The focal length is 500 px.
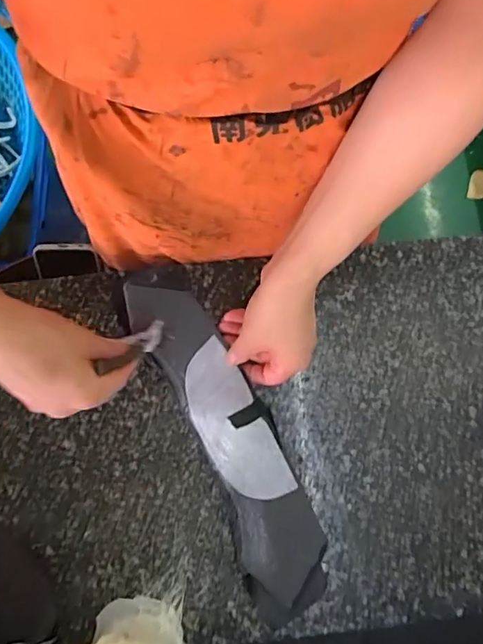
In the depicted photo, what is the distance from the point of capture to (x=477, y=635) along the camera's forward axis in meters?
0.47

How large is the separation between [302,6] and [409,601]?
46.2 cm

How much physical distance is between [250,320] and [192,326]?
97 millimetres

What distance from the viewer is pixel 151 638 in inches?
15.77

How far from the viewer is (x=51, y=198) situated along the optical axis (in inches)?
32.45

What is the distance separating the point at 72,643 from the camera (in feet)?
1.42

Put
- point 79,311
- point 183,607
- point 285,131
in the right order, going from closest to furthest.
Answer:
1. point 285,131
2. point 183,607
3. point 79,311

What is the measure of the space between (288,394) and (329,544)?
5.31 inches

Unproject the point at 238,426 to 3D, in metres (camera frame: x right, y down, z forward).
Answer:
(-0.002, 0.091, 0.440)

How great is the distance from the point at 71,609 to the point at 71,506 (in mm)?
83

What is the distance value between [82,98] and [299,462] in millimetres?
350

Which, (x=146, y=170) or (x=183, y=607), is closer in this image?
(x=146, y=170)

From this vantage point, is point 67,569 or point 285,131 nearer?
point 285,131

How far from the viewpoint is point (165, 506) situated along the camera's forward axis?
0.46 metres

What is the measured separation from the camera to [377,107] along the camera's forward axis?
0.33 m

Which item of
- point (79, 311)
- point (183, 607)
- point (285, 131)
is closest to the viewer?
point (285, 131)

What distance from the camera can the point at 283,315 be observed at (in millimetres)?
392

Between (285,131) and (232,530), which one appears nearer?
(285,131)

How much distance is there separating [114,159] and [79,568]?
1.145 ft

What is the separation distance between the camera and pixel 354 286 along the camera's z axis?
50.2 cm

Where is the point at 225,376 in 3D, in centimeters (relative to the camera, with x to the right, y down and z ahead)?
(-1.5, 5.0, 46.3)

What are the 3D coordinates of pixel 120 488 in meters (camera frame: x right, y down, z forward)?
(-0.110, 0.151, 0.458)

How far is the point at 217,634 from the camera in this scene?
0.43m
